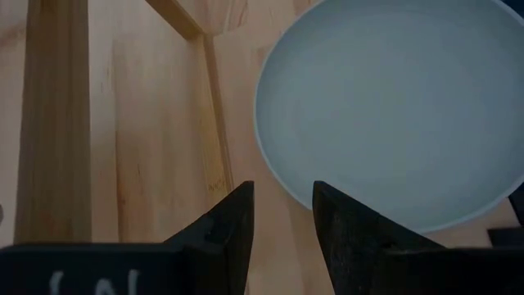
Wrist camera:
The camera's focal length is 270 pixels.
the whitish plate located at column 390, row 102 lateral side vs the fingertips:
right
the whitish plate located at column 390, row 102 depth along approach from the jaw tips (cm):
12.1
